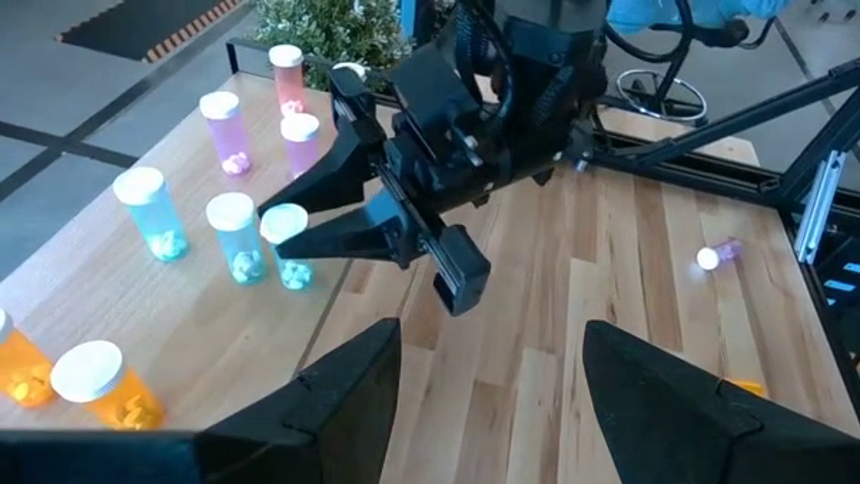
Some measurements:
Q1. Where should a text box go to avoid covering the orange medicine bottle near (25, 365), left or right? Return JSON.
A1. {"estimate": "right"}

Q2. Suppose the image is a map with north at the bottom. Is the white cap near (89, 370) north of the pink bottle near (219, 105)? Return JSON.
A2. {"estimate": "yes"}

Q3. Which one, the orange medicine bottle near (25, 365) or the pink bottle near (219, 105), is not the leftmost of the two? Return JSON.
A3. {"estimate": "the pink bottle"}

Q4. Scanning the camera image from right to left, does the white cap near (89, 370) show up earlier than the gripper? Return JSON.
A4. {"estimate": "no"}

